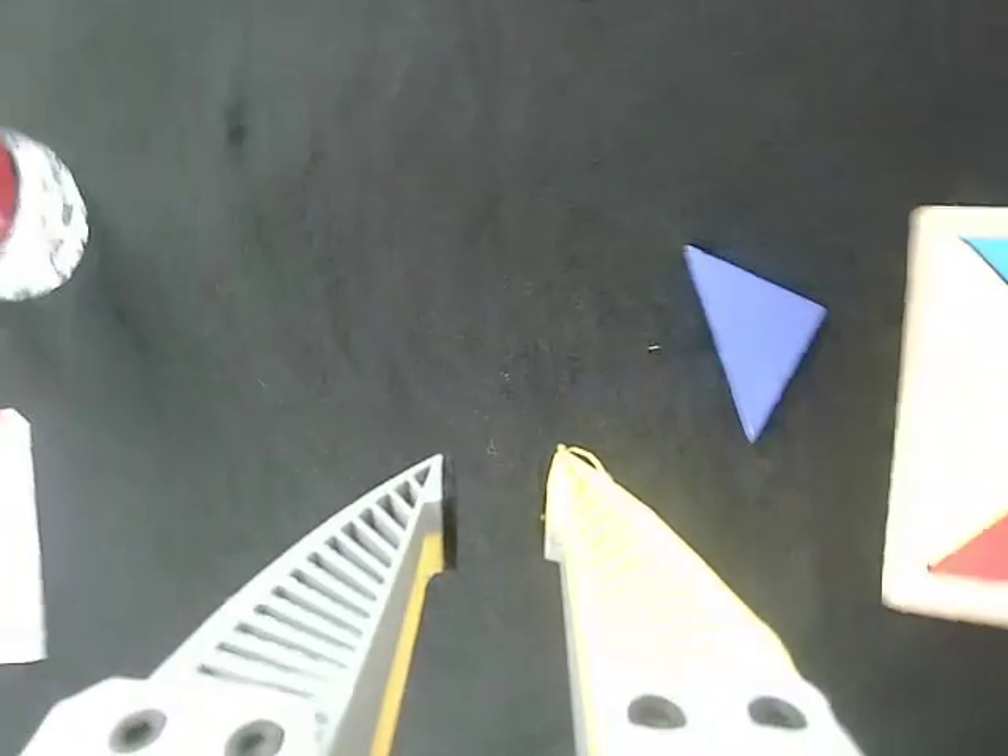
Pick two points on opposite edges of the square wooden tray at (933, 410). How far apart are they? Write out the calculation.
True size ≈ 12.7 cm
Edge pixels: (945, 207), (945, 618)
Size in pixels = 618 − 207 = 411 px
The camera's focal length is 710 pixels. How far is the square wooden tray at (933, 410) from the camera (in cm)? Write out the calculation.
Distance = focal length × true size / size in pixels = 710 × 12.7 / 411 = 21.9 cm
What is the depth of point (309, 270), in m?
0.27
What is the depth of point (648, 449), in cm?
24.3
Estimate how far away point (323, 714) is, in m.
0.07
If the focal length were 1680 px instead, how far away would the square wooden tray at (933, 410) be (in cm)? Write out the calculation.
Distance = focal length × true size / size in pixels = 1680 × 12.7 / 411 = 51.9 cm
